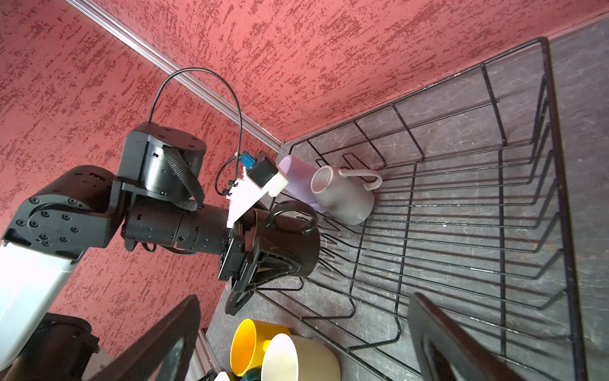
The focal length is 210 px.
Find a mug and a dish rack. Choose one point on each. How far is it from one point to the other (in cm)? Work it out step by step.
Mug: pixel (343, 193), depth ≈ 36.1 cm
Dish rack: pixel (464, 236), depth ≈ 29.3 cm
Offset across the image ≈ 16.1 cm
Depth offset = 36.1 - 29.3 = 6.8 cm
Straight-line distance = √(offset across the image² + depth offset²) = √(16.1² + 6.8²) = 17.5 cm
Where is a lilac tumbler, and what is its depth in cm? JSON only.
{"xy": [299, 172], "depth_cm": 43.2}
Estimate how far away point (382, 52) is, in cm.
44.7
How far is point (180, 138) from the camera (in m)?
0.233
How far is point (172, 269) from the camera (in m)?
0.721
